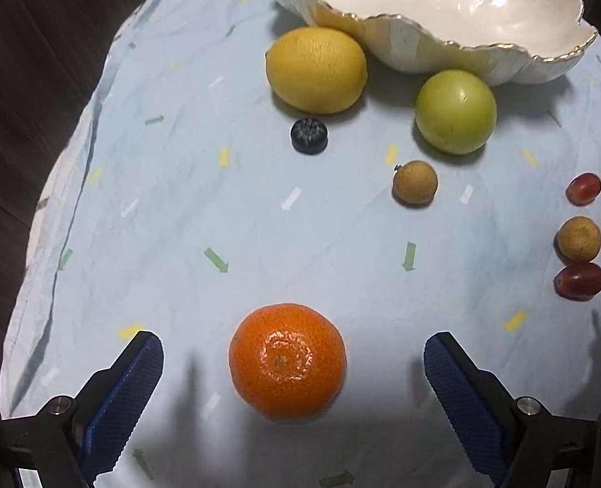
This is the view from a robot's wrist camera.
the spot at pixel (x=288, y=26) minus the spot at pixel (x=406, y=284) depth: 4 in
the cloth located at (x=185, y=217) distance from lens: 7 in
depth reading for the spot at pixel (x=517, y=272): 6 in
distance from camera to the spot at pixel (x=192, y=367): 6 in
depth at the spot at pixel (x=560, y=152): 7 in
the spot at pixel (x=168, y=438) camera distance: 5 in
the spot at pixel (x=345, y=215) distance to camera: 7 in
